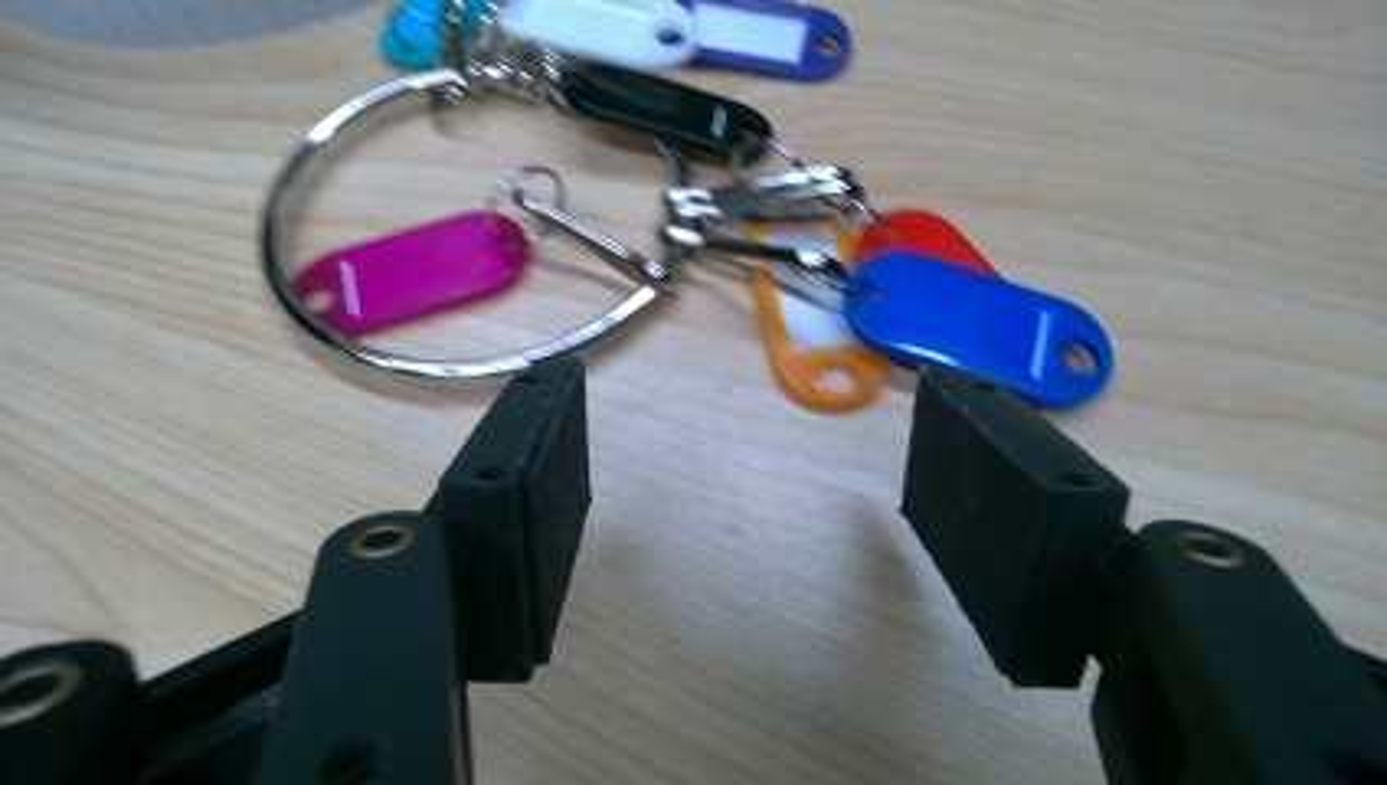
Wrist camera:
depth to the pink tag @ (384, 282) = 0.138 m
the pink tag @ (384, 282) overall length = 0.044 m
